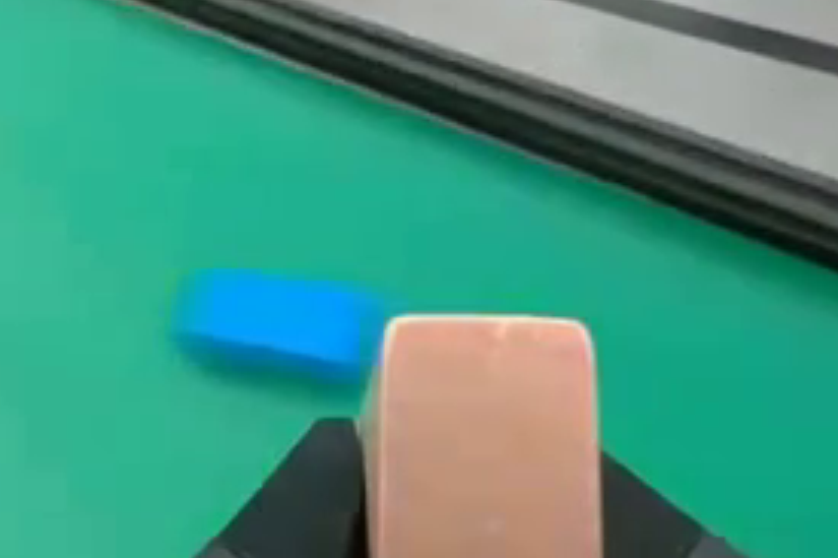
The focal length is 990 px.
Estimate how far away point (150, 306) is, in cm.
35.9
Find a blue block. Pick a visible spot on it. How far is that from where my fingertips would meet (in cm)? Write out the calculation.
Where the fingertips would meet: at (411, 453), depth ≈ 10.9 cm
Blue block: at (266, 321), depth ≈ 32.5 cm
Ahead = object depth − fingertip depth = 32.5 − 10.9 = 21.6 cm
Right of the fingertips ≈ -2.7 cm
Down from the fingertips ≈ -0.7 cm
Total distance = √(ahead² + right² + down²) = √(21.6² + (-2.7)² + (-0.7)²) = 21.8 cm
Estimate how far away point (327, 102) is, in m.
0.42
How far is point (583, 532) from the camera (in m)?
0.07
